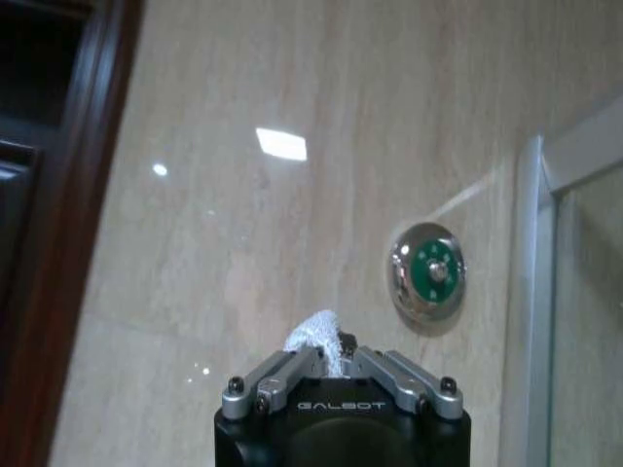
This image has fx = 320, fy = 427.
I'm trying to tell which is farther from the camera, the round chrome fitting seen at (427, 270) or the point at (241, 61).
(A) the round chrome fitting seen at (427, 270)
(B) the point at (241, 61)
B
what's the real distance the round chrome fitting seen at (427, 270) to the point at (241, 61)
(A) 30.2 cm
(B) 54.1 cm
A
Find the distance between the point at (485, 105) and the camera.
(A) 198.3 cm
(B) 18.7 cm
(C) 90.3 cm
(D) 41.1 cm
D
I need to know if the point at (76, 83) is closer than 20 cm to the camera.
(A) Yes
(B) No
B
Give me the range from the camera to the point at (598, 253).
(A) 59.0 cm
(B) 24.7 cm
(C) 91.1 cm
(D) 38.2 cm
D
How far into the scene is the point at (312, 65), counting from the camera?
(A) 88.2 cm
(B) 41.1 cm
B
